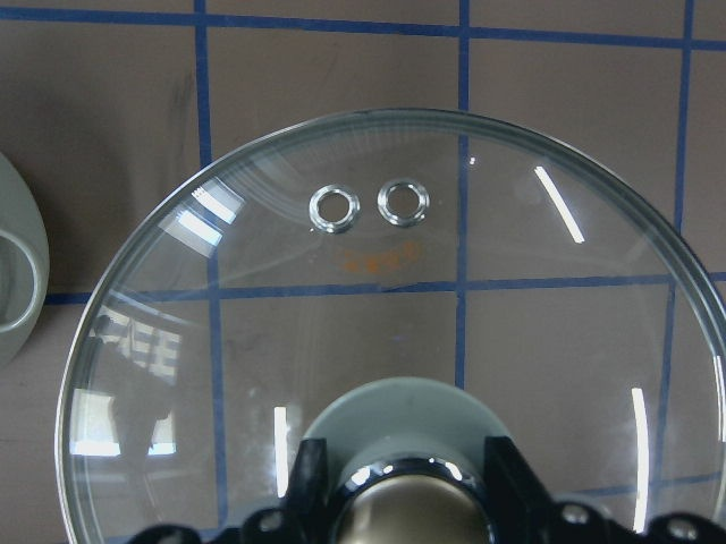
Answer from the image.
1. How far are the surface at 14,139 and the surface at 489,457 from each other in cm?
46.4 cm
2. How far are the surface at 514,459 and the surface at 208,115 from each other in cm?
40.9 cm
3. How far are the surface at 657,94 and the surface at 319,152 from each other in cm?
47.7 cm
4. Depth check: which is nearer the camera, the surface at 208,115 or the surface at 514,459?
the surface at 514,459
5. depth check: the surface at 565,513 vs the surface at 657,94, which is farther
the surface at 657,94
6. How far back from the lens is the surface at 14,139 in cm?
43.3 cm
